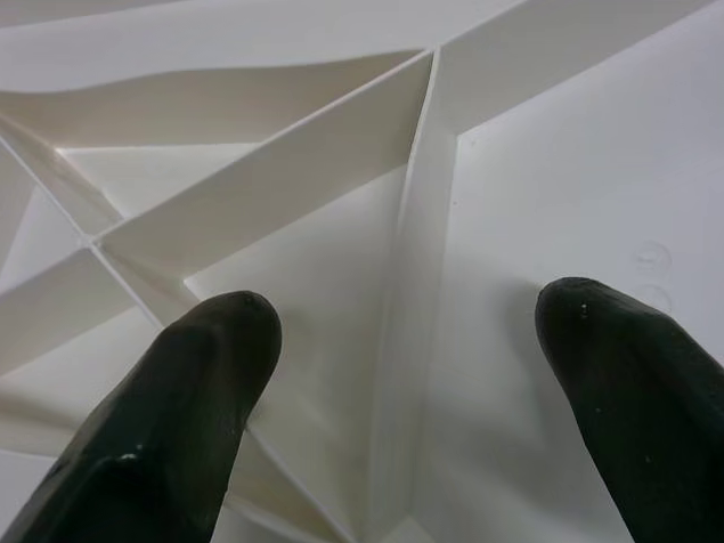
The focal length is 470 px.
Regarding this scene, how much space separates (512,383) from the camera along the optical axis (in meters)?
0.11

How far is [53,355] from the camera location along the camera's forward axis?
14.1 centimetres

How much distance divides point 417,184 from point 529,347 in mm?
46

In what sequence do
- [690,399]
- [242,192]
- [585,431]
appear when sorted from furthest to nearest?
[242,192] → [585,431] → [690,399]

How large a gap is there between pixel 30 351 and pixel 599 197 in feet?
0.55

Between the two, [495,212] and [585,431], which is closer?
[585,431]

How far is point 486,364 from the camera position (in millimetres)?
109

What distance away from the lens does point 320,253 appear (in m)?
0.13

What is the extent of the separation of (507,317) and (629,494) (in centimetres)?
4.6

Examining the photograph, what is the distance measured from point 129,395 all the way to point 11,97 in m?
0.14

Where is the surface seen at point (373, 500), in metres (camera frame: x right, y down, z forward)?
(0.002, 0.044, 0.088)

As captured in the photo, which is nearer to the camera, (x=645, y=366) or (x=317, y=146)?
(x=645, y=366)

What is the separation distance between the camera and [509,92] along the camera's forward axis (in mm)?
115

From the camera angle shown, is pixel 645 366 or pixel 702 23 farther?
pixel 702 23

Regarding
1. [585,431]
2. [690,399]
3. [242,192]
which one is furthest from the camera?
[242,192]

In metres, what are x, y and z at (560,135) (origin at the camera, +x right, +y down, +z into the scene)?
(0.052, -0.036, 0.121)

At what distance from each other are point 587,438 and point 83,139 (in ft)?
0.57

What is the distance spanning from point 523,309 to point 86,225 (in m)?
0.12

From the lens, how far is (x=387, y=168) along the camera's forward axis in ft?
0.41

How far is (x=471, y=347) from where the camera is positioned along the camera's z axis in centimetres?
11.2

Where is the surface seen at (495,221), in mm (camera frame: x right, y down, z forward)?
(35, -13, 119)

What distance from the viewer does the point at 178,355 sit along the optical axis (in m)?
0.07

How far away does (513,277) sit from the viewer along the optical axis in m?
0.11
